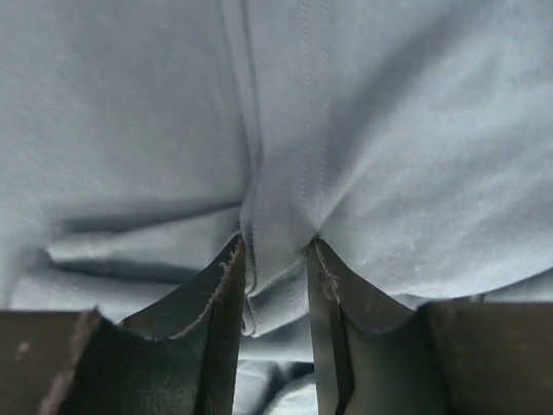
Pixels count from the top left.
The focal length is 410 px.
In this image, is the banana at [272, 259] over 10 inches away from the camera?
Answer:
There isn't a banana in this view.
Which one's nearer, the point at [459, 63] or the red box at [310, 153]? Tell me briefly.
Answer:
I don't see a red box.
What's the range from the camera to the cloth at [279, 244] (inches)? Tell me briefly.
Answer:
Somewhere near 5.4 inches.
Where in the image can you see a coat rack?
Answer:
I'd need a view that shows the coat rack, and this one doesn't.
